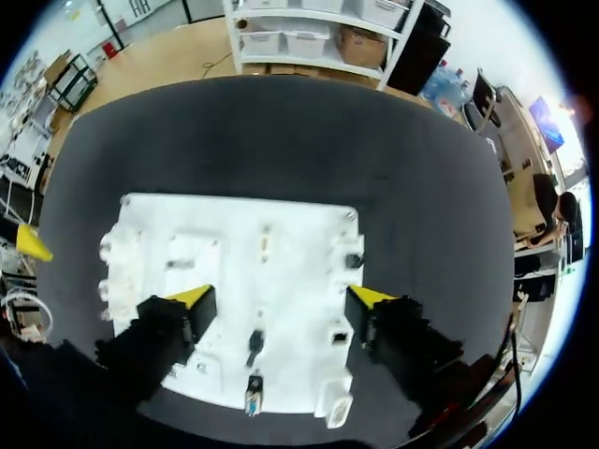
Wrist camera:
Who is nearer to the camera, pixel <211, 70> or pixel <345, 326>?
pixel <345, 326>
Find the distance between pixel <154, 181> and pixel <241, 349>. I need it in centimetres.
23
Quick one: pixel <282, 340> nearer the lens than pixel <259, 160>? (Y/N)
Y.
Which of these two is further from the camera: pixel <154, 181>, pixel <241, 349>?
pixel <154, 181>
What's the camera depth reading for pixel <180, 329>? I need it in centimetres.
6
